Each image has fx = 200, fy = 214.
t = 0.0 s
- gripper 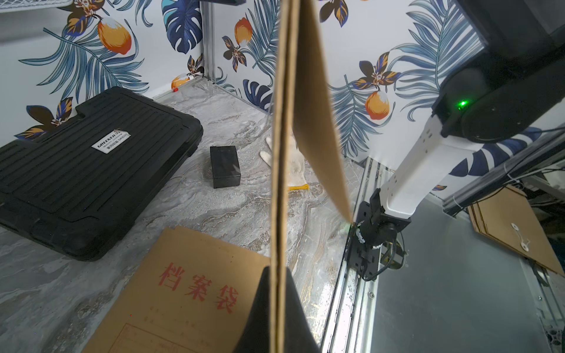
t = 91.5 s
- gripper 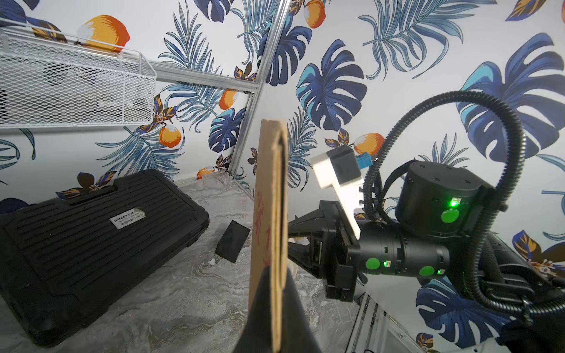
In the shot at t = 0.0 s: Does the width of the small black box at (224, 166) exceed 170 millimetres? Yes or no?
no
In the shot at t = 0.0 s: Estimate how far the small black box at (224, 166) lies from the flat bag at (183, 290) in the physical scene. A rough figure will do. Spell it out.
two hundred sixty-three millimetres
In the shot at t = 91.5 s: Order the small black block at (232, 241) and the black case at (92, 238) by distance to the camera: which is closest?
the black case
